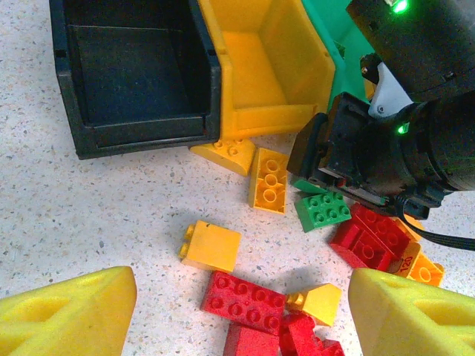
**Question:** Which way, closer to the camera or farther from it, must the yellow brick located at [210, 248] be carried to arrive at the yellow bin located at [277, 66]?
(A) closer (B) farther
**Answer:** (B)

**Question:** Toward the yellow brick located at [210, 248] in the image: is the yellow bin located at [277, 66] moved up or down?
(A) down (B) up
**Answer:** (A)

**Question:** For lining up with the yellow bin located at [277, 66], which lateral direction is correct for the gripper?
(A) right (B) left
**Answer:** (A)

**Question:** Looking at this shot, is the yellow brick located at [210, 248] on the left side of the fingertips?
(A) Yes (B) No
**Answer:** (A)

